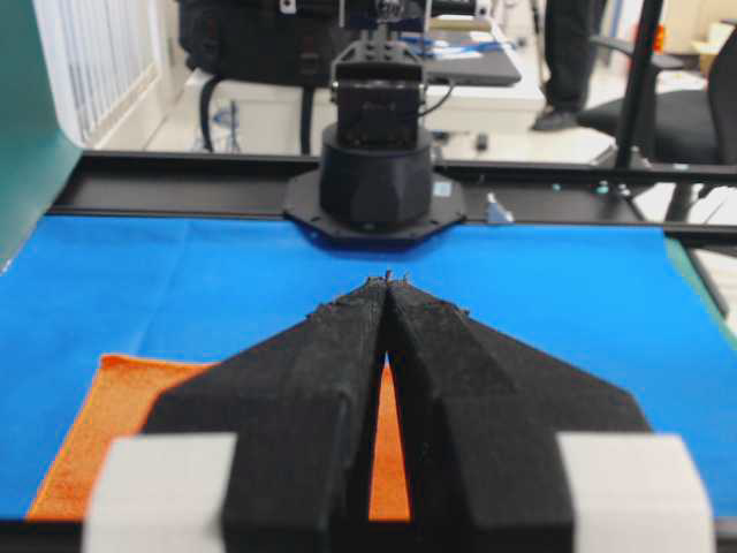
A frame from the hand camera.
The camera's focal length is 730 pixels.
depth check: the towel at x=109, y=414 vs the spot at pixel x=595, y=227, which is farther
The spot at pixel x=595, y=227.
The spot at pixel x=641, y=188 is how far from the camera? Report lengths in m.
0.938m.
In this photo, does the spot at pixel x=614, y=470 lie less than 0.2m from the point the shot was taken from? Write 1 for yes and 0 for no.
1
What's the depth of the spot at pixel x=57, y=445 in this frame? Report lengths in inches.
21.1in.
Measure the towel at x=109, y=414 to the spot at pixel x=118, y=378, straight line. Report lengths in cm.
4.3cm.
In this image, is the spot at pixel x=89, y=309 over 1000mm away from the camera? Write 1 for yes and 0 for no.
0
